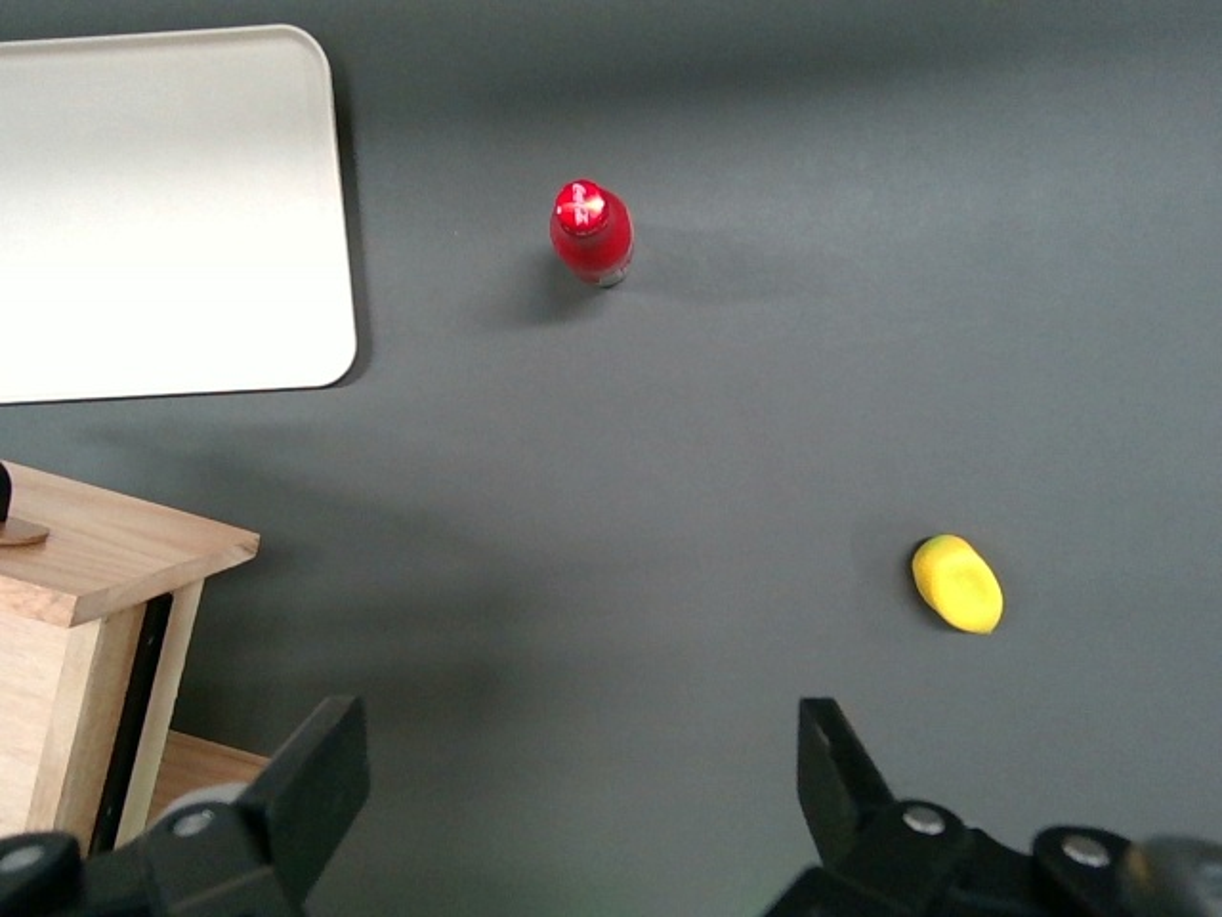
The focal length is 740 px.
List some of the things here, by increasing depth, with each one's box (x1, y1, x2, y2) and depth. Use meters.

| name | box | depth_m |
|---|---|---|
| wooden box | [0, 462, 258, 850] | 0.324 |
| red bottle | [550, 180, 634, 287] | 0.418 |
| yellow lemon | [911, 535, 1002, 634] | 0.560 |
| white tray | [0, 25, 357, 403] | 0.574 |

